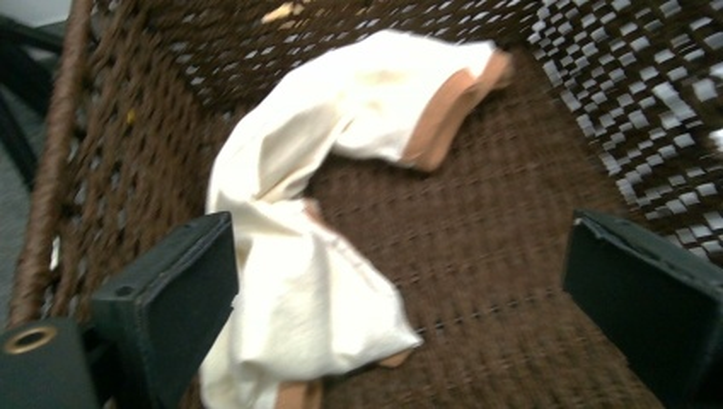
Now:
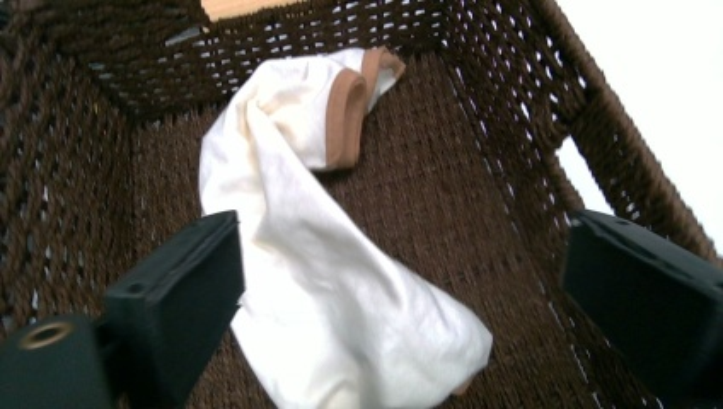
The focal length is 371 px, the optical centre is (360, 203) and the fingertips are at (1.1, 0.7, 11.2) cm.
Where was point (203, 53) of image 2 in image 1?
[290, 37]
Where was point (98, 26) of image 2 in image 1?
out of view
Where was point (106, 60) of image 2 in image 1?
[190, 39]
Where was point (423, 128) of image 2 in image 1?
[520, 123]
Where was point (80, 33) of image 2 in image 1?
[171, 5]
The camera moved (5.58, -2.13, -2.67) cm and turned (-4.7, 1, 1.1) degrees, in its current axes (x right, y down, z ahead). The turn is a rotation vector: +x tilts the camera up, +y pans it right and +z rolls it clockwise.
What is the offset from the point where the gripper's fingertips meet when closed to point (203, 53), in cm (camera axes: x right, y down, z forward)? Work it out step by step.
Same point in image 1: (290, 37)
Lens distortion: small
With the camera's turn undone = (290, 37) rotated by (4.7, -1, -1.1) degrees = (277, 0)
Parallax in x = 277 - 203 = 74 px
Pixels from centre = 277 - 360 = -83 px
Depth = (focal length × move right - pixels from centre × move ahead) / parallax = (371 × 5.58 - (-83) × (-2.67)) / 74 = (2070.18 - 221.61) / 74 = 1848.57 / 74 = 25.0 cm
Right of the camera = (x - centre x) × depth / focal length = (203 - 360) × 25.0 / 371 = -10.6 cm
Down from the camera = (y - centre y) × depth / focal length = (53 - 203) × 25.0 / 371 = -10.1 cm
Offset = (right, down, depth) - fingertips = (-10.6, -10.1, 25.0) - (1.1, 0.7, 11.2) = (-11.7, -10.8, 13.8) cm
Between the fingers? no
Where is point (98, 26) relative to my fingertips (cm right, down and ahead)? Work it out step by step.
Same point in image 1: out of view, so can't triangulate
Depth by eye ≈ 21.4 cm
Right of the camera ≈ -15.3 cm
Down from the camera ≈ -10.4 cm
Offset = (right, down, depth) - fingertips = (-15.3, -10.4, 21.4) - (1.1, 0.7, 11.2) = (-16.4, -11.1, 10.2) cm
Between the fingers? no
